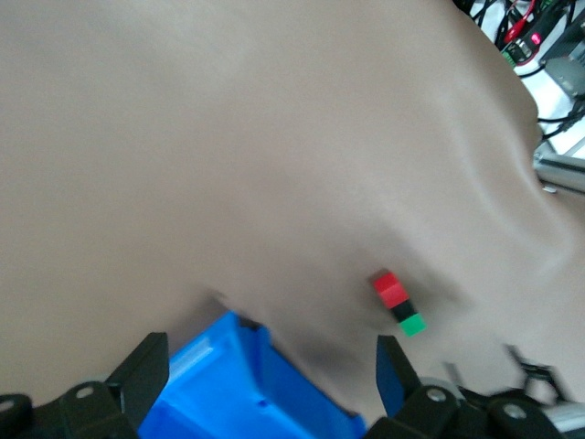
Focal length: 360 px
Guess how far point (421,48) is from the lens. [centimetres] Round it. 46 cm
which is deeper point (565,244) or point (569,173) point (565,244)
Tell me the distance from the camera to point (115,108). [centimetres] Round it. 46 cm
Depth order question: does point (363,176) come after point (364,316) going away from the camera? (Y/N) N
Where along the depth axis is point (483,369), counting from the camera (centimetres)? Round it. 64 cm
